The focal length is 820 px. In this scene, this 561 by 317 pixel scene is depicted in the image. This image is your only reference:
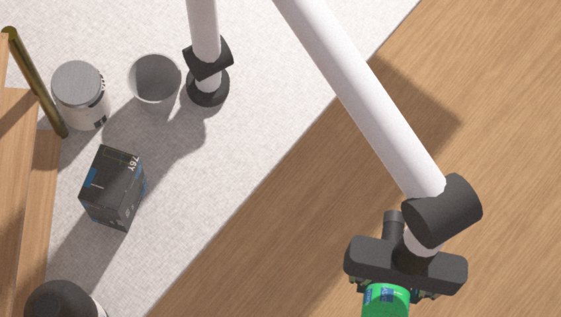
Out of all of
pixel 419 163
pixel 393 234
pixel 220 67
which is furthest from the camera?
pixel 220 67

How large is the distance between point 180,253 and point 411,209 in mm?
601

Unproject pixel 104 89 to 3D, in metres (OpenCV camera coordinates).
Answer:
(-0.285, -0.112, 1.317)

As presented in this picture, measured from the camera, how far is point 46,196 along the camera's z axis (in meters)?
1.347

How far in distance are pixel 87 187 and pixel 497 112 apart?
146.4cm

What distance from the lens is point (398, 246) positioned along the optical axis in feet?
3.064

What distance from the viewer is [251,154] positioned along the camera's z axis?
1413 millimetres

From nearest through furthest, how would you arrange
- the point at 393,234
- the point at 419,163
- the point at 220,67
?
the point at 419,163, the point at 393,234, the point at 220,67

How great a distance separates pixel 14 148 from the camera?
1169mm

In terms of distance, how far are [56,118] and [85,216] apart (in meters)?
0.174

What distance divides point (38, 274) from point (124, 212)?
187 millimetres

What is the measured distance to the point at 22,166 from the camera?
1163 millimetres

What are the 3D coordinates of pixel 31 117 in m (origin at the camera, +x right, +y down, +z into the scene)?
(-0.362, -0.059, 1.184)

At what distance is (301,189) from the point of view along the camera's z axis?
2.223m

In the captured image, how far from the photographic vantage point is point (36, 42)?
1.438 metres

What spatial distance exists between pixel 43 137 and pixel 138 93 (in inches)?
6.91

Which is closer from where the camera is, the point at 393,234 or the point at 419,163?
the point at 419,163

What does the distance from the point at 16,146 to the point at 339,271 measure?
1.176 m

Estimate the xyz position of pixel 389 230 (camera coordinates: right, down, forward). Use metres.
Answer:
(0.146, 0.097, 1.092)

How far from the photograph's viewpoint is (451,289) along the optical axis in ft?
3.202

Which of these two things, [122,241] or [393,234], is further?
[122,241]

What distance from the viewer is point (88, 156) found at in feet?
4.550

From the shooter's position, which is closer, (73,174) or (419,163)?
(419,163)
